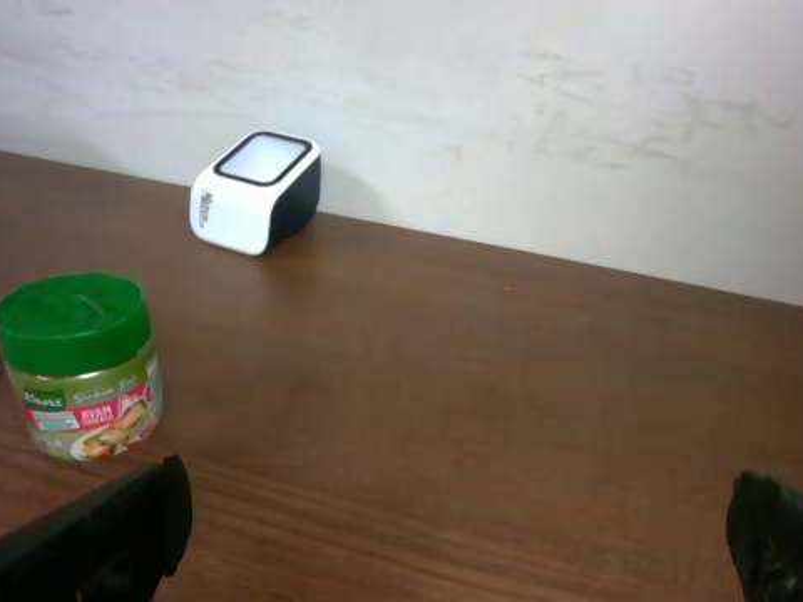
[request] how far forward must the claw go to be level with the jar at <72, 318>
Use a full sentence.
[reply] Projected onto the approach axis, the distance from the fingertips to the jar at <72, 318> comes to 166 mm.
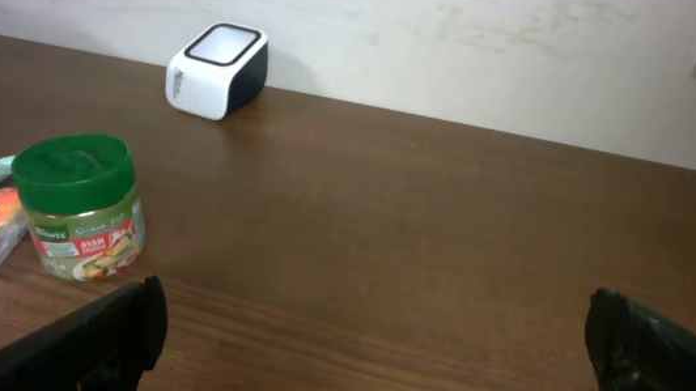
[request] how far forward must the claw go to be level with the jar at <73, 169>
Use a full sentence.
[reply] Projected onto the approach axis, the distance from the fingertips to the jar at <73, 169> comes to 166 mm.
